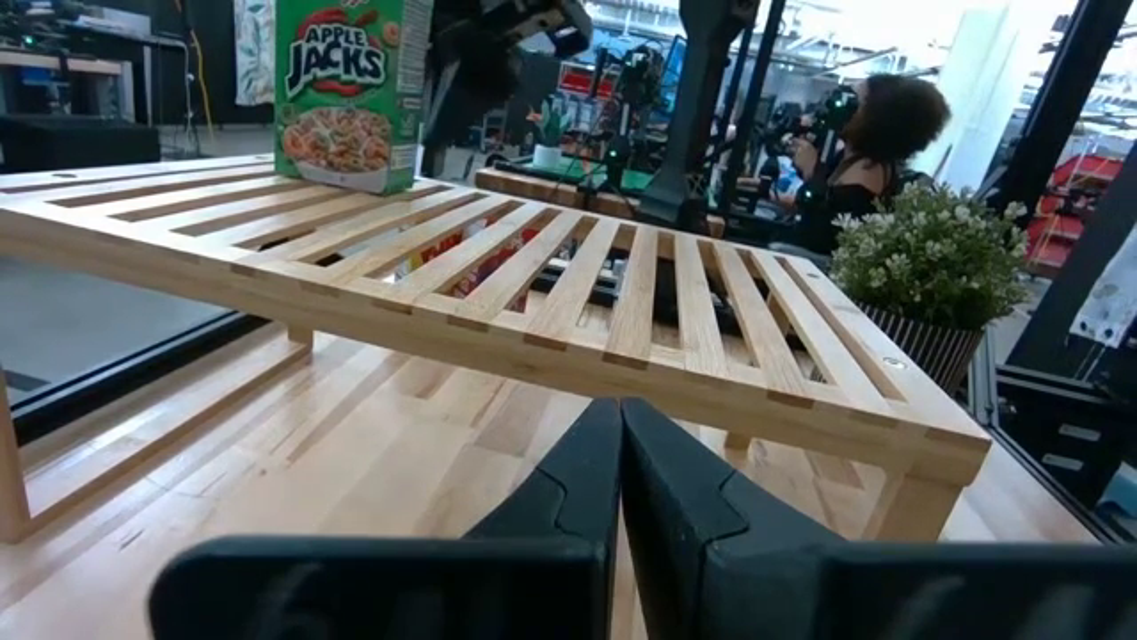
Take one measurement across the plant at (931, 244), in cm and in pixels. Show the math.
True span ~ 13.4 cm
Opposite edges: (926, 323), (935, 186)
Span in the image = sqrt((935 - 926)**2 + (323 - 186)**2) = 137 px
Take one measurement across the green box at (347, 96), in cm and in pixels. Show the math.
True span ~ 8.2 cm
Opposite edges: (276, 96), (421, 96)
Span in the image = 421 - 276 = 145 px
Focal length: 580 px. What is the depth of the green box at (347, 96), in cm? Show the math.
Depth = focal length * true span / span in the image = 580 * 8.2 / 145 = 32.8 cm
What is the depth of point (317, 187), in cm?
33.1
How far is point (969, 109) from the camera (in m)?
3.581
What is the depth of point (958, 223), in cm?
51.8
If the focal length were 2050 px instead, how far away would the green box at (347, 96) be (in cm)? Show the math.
Depth = focal length * true span / span in the image = 2050 * 8.2 / 145 = 115.9 cm
